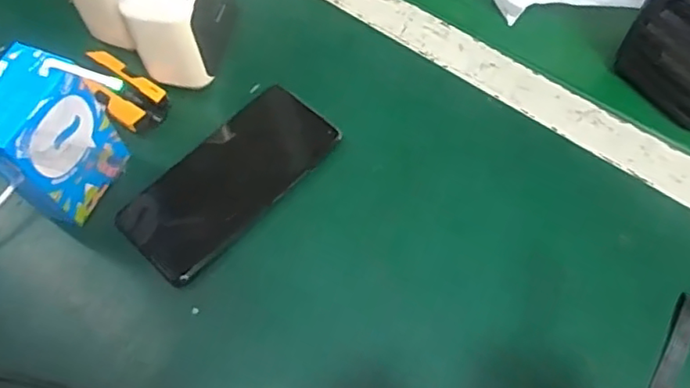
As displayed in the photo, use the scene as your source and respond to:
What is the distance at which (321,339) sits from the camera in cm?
37.6

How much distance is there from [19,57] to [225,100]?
0.147 metres

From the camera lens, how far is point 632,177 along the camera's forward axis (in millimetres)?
417

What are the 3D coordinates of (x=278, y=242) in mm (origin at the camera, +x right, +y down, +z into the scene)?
(-45, 32, 401)

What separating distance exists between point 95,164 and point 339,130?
0.558 ft

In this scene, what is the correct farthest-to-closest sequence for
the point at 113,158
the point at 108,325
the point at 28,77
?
the point at 113,158
the point at 108,325
the point at 28,77

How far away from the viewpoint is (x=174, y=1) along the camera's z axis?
0.395 meters

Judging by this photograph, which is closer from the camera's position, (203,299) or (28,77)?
(28,77)

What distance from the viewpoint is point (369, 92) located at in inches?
18.02

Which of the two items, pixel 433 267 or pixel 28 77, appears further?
pixel 433 267

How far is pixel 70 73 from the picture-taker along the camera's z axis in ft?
1.139

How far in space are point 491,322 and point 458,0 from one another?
330 millimetres

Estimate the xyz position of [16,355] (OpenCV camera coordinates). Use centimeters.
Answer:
(-20.3, 10.0, 37.0)

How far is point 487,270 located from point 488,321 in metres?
0.033

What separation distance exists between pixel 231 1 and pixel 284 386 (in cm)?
29.3

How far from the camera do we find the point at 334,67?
0.471 m

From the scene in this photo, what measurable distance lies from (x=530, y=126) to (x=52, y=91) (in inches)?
12.62

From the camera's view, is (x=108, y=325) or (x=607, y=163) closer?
(x=108, y=325)

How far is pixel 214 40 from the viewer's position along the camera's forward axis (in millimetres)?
465

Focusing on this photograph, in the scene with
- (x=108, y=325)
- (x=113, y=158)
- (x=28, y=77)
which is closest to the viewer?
(x=28, y=77)

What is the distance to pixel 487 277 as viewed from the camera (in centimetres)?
39.0

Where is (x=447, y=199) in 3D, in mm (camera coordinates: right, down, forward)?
(70, 4, 411)

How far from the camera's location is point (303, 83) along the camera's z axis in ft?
1.518
